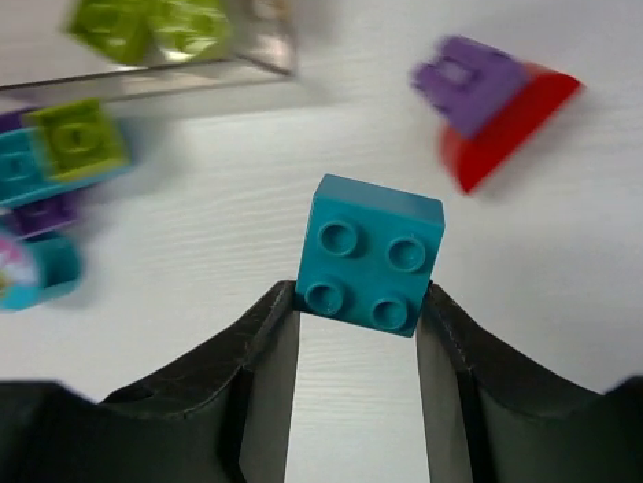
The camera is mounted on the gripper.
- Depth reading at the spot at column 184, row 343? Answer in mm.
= 299
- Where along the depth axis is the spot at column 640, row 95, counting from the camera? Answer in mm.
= 219
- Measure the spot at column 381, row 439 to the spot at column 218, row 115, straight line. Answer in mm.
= 183
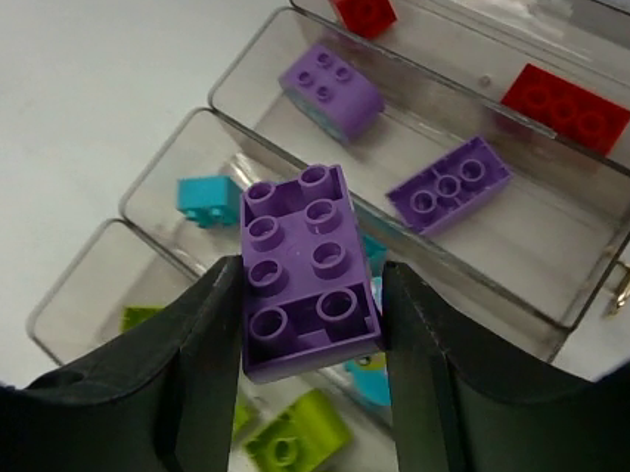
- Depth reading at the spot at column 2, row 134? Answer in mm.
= 432
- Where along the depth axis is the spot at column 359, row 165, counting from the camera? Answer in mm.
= 359
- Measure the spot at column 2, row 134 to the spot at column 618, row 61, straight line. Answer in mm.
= 430
